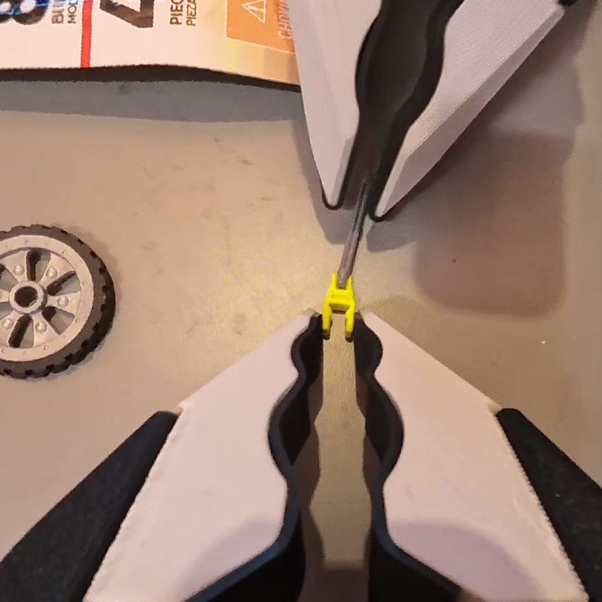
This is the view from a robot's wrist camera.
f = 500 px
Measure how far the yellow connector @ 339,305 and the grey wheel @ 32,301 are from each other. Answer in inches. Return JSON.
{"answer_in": 4}
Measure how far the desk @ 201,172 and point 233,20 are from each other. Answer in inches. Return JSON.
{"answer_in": 2}
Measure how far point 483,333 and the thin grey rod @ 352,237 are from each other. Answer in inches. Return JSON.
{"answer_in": 2}
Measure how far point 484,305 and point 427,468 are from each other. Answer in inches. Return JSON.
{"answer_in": 4}
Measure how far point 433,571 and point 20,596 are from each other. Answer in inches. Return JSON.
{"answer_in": 2}
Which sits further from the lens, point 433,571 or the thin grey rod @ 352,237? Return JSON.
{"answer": "thin grey rod @ 352,237"}
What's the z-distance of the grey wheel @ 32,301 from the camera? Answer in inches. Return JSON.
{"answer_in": 6}
